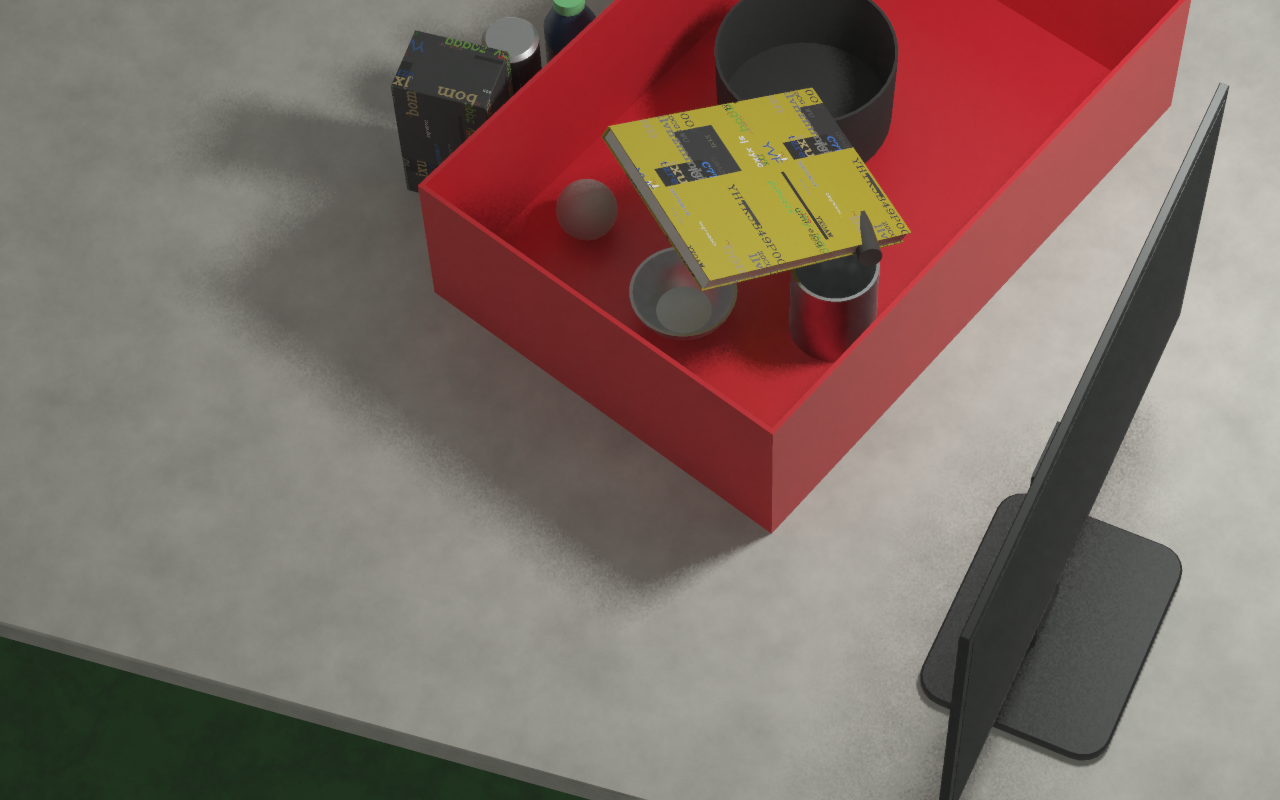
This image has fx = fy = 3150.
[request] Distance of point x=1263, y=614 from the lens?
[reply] ~2.70 m
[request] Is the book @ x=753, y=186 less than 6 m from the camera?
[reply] yes
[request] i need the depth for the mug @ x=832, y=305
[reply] ~2.76 m
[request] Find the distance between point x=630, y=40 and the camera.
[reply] ~2.92 m
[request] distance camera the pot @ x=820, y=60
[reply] ~3.01 m
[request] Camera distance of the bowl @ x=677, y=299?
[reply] ~2.88 m
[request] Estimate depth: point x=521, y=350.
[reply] ~2.85 m
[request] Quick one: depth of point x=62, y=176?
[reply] ~2.98 m
